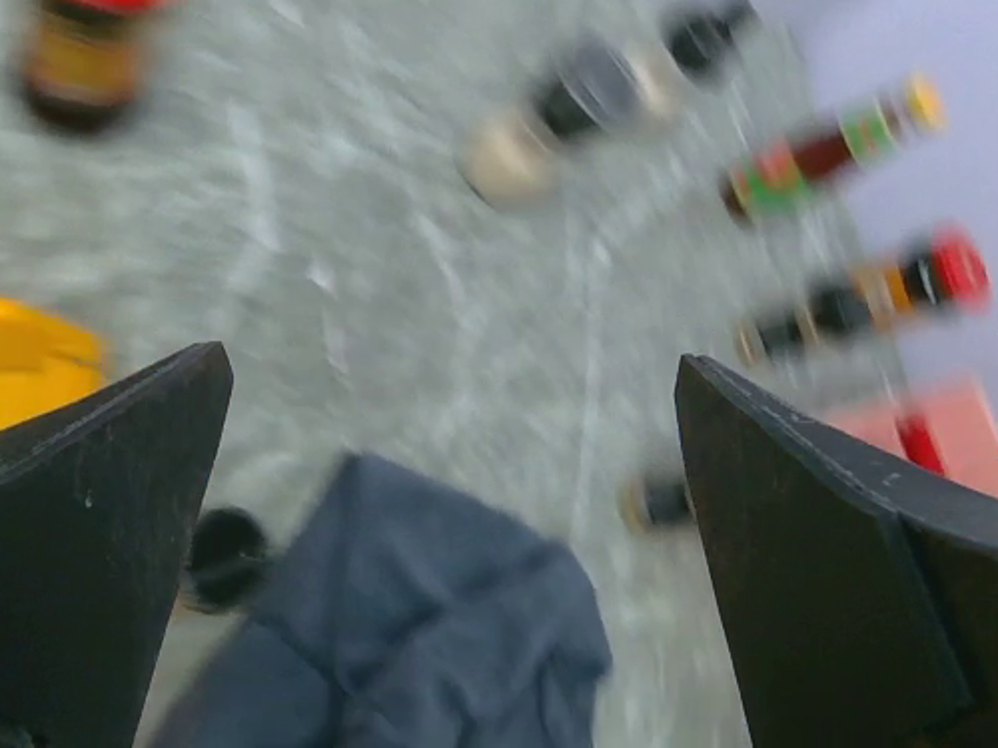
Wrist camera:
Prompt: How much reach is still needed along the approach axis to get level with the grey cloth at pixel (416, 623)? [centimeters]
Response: About 4.3 cm.

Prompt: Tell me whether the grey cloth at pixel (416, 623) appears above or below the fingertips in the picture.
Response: Below.

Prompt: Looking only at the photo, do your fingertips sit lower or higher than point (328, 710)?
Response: Higher.

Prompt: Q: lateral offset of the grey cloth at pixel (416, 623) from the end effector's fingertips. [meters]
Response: Left 0.031 m.

